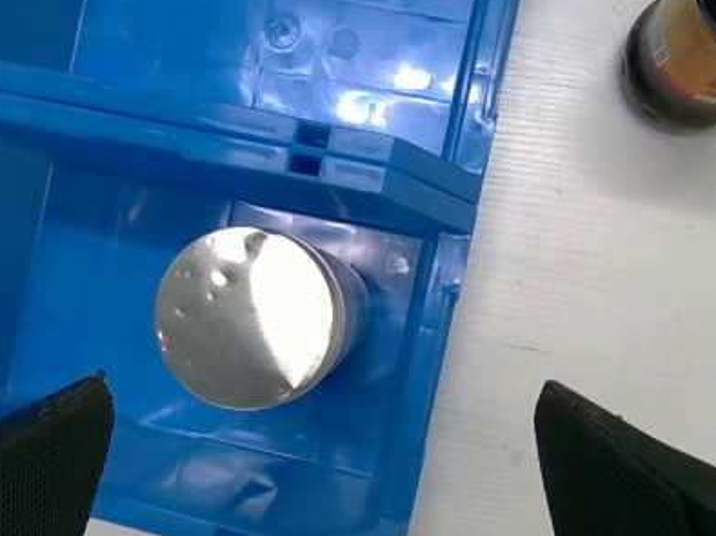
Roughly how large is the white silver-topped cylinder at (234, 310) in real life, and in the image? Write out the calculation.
Physical size ≈ 6.0 cm
Edges: (166, 275), (337, 364)
Size in the image = sqrt((337 - 166)^2 + (364 - 275)^2) = 193 px
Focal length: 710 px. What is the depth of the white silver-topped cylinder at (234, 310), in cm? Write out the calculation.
Distance from the camera = focal length * physical size / size in the image = 710 * 6.0 / 193 = 22.1 cm
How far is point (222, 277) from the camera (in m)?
0.218
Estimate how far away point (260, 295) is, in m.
0.217
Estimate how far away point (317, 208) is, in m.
0.327
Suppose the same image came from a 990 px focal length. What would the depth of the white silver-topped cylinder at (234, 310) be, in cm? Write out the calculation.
Distance from the camera = focal length * physical size / size in the image = 990 * 6.0 / 193 = 30.8 cm
